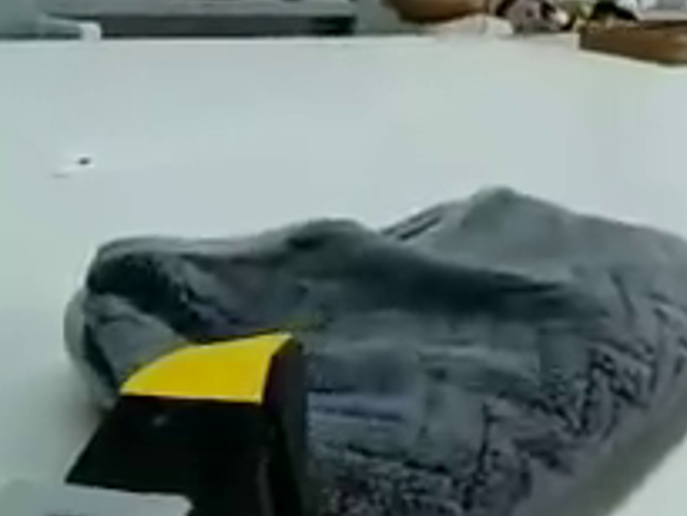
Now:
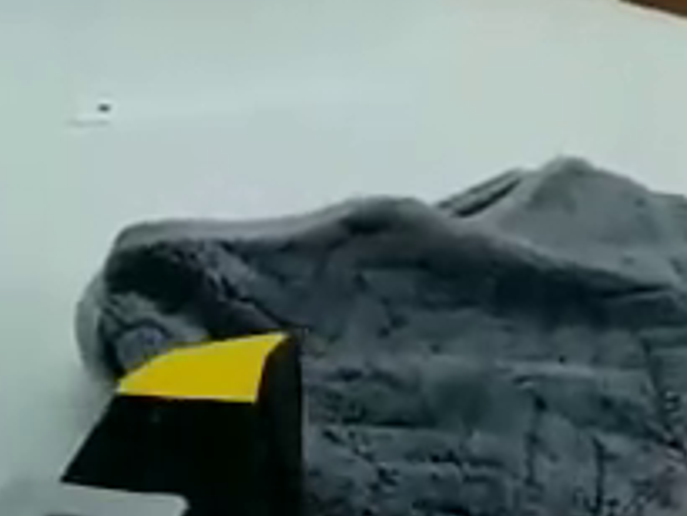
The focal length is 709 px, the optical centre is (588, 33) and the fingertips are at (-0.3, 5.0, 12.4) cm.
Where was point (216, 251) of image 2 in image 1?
[179, 262]
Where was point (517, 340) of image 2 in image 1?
[428, 330]
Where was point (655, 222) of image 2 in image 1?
[564, 237]
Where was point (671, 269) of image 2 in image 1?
[571, 273]
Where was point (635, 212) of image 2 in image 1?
[549, 230]
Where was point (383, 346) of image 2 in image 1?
[317, 335]
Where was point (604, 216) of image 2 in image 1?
[522, 234]
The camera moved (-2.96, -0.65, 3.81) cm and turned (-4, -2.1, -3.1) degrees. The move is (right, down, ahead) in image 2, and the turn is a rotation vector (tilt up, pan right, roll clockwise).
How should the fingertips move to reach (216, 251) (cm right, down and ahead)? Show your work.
Match in image 1: (179, 262)
Lens distortion: too large to triangulate
Depth ~ 17.6 cm
Right of the camera ~ -10.6 cm
Down from the camera ~ 6.3 cm
Offset = (right, down, depth) - fingertips = (-10.6, 6.3, 17.6) - (-0.3, 5.0, 12.4) = (-10.3, 1.3, 5.2) cm
Would the fingertips close on that exact spot? no
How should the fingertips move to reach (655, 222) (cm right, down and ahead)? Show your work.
Match in image 1: (564, 237)
Lens distortion: small
With the camera's turn undone = (564, 237) rotated by (4, 2.1, 3.1) degrees = (581, 183)
Disparity in x = 581 - 655 = -74 px
Pixels from centre = 581 - 588 = -7 px
Depth = (focal length * move right - pixels from centre * move ahead) / disparity = (709 * (-2.96) - (-7) * 3.81) / (-74) = (-2098.64 - (-26.67)) / (-74) = -2071.97 / (-74) = 28.0 cm
Right of the camera ~ 2.7 cm
Down from the camera ~ 7.7 cm
Offset = (right, down, depth) - fingertips = (2.7, 7.7, 28.0) - (-0.3, 5.0, 12.4) = (3.0, 2.7, 15.6) cm
Would the fingertips close on that exact spot? no
